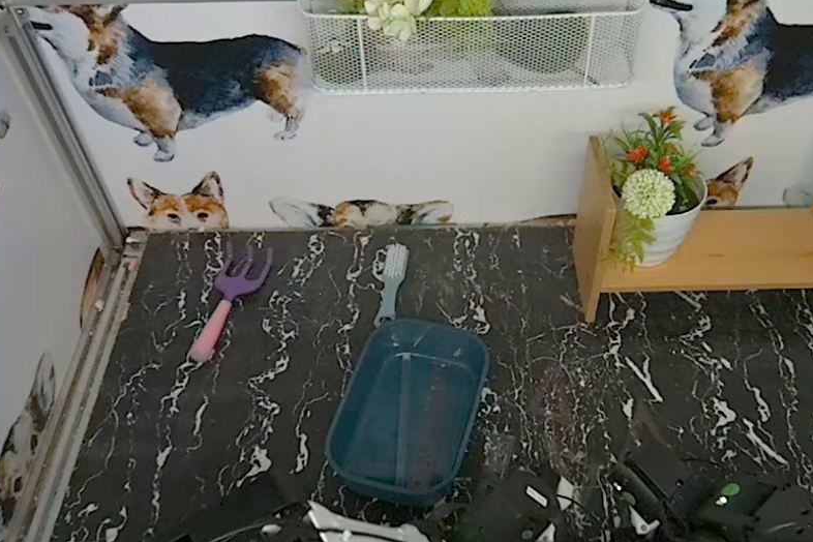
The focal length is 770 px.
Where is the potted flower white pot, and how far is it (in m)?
(658, 181), 0.961 m
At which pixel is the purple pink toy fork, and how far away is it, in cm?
(234, 283), 117.5 cm
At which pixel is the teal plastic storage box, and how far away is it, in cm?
(409, 403), 102.9 cm
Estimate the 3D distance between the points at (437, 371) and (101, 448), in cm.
44.5
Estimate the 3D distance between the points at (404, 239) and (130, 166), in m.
0.43
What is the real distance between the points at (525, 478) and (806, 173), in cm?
78.0
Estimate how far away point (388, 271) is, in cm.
117.3
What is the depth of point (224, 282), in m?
1.17
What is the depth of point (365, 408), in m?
1.01
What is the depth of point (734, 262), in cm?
109.8
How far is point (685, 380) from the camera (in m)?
1.06
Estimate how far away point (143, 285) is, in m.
1.18
